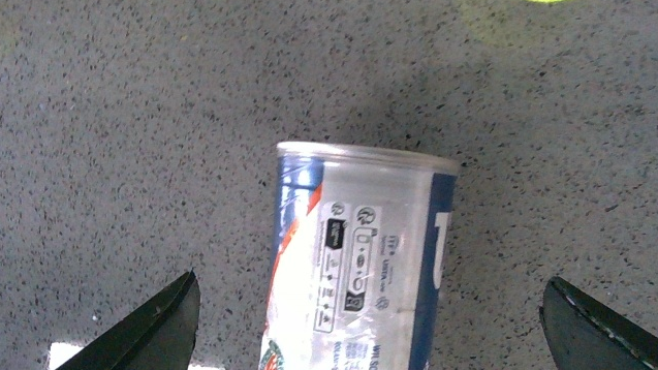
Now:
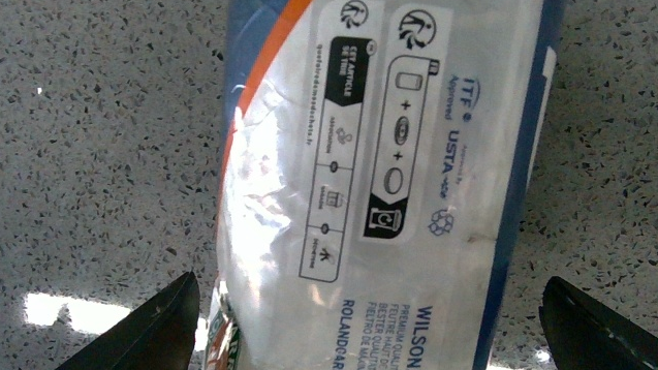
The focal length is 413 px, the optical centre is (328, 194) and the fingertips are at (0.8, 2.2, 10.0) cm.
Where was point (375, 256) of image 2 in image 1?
[350, 320]
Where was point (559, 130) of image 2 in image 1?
[481, 232]
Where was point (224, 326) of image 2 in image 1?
[272, 357]
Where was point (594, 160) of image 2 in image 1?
[506, 251]
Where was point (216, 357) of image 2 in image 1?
out of view
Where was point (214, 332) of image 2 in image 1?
[265, 362]
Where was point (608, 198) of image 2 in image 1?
[517, 276]
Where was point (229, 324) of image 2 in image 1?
[276, 356]
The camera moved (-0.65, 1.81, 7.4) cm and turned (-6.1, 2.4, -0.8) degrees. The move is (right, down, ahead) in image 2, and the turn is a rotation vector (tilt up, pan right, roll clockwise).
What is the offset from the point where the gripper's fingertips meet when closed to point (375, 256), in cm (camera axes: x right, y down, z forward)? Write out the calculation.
In image 1: (350, 320)
Lens distortion: small
Without the rotation = (350, 320) rotated by (6.1, -2.4, 0.8) degrees = (331, 273)
Shift in x = 331 - 375 = -44 px
Pixels from centre = 331 - 328 = 3 px
Depth = (focal length * move right - pixels from centre * move ahead) / shift = (413 * (-0.65) - 3 * 7.4) / (-44) = (-268.45 - 22.2) / (-44) = -290.65 / (-44) = 6.6 cm
Right of the camera = (x - centre x) * depth / focal length = (375 - 328) * 6.6 / 413 = 0.8 cm
Down from the camera = (y - centre y) * depth / focal length = (256 - 194) * 6.6 / 413 = 1.0 cm
Offset = (right, down, depth) - fingertips = (0.8, 1.0, 6.6) - (0.8, 2.2, 10.0) = (0.0, -1.2, -3.4) cm
Between the fingers? no
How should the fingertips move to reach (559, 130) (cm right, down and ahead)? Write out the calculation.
In image 1: (481, 232)
Lens distortion: small
Without the rotation = (481, 232) rotated by (6.1, -2.4, 0.8) degrees = (461, 190)
Shift in x = 461 - 559 = -98 px
Pixels from centre = 461 - 328 = 133 px
Depth = (focal length * move right - pixels from centre * move ahead) / shift = (413 * (-0.65) - 133 * 7.4) / (-98) = (-268.45 - 984.2) / (-98) = -1252.65 / (-98) = 12.8 cm
Right of the camera = (x - centre x) * depth / focal length = (559 - 328) * 12.8 / 413 = 7.2 cm
Down from the camera = (y - centre y) * depth / focal length = (130 - 194) * 12.8 / 413 = -2.0 cm
Offset = (right, down, depth) - fingertips = (7.2, -2.0, 12.8) - (0.8, 2.2, 10.0) = (6.4, -4.2, 2.8) cm
Between the fingers? no
